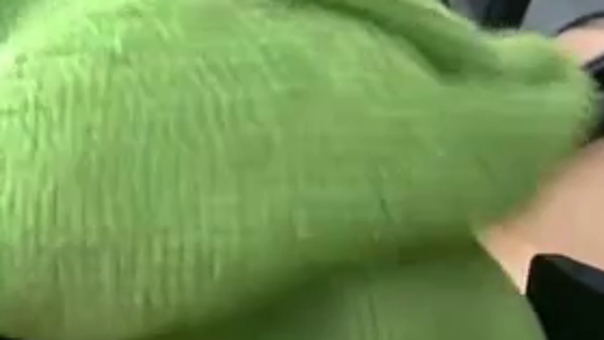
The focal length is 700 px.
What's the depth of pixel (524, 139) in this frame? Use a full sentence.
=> Pixel (524, 139) appears at a camera distance of 9.1 cm.
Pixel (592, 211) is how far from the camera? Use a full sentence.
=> Relative to the camera, pixel (592, 211) sits at a depth of 45.0 cm.
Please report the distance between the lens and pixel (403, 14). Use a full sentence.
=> The estimated depth of pixel (403, 14) from the camera is 8.4 cm.
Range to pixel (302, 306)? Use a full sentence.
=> Pixel (302, 306) appears at a camera distance of 8.2 cm.
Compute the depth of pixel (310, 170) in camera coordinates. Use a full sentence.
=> The range from the camera to pixel (310, 170) is 7.7 cm.
